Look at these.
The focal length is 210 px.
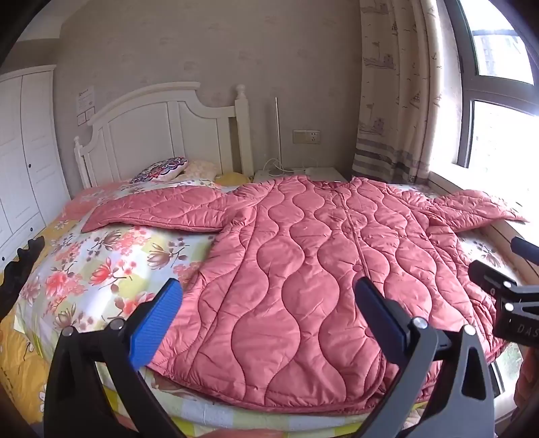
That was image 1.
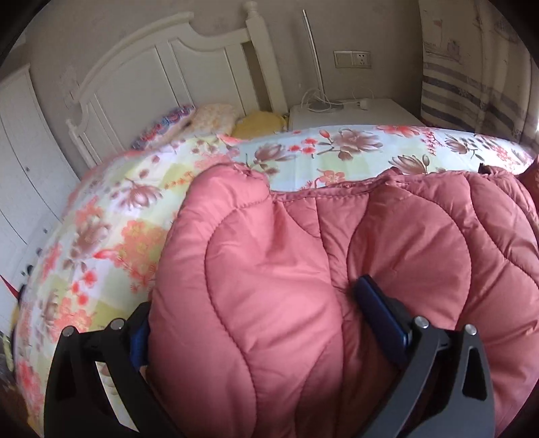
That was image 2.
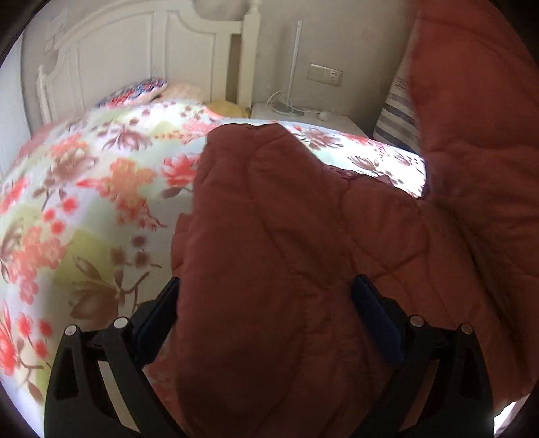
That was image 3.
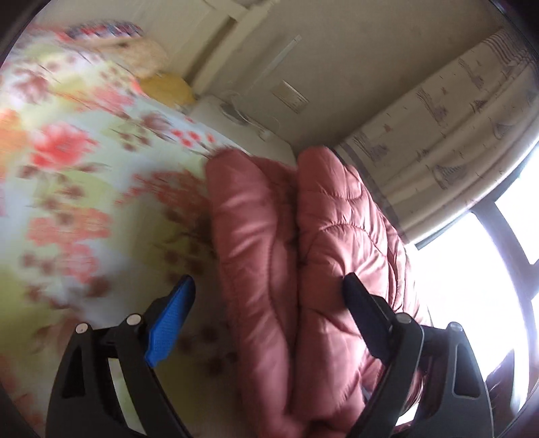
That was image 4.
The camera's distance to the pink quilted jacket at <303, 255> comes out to twelve centimetres.
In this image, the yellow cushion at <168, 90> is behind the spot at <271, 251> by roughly forty-eight centimetres.
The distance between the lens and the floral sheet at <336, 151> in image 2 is twenty-five centimetres.
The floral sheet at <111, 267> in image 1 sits thirty centimetres from the camera.
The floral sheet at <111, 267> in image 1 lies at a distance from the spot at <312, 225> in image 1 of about forty centimetres.
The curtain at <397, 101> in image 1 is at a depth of sixty-nine centimetres.
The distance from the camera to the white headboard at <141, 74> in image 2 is seventy-one centimetres.
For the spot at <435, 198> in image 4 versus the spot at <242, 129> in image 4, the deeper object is the spot at <242, 129> in image 4.
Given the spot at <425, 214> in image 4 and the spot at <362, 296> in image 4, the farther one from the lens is the spot at <425, 214> in image 4.
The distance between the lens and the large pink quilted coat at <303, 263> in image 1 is thirty-one centimetres.
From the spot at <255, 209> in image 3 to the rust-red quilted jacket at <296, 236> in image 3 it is three centimetres.
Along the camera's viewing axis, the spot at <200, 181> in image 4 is twenty-three centimetres out.
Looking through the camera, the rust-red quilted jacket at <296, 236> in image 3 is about twelve centimetres away.
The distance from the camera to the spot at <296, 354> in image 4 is ten centimetres.
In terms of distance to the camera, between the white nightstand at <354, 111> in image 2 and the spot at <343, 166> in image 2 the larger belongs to the white nightstand at <354, 111> in image 2.
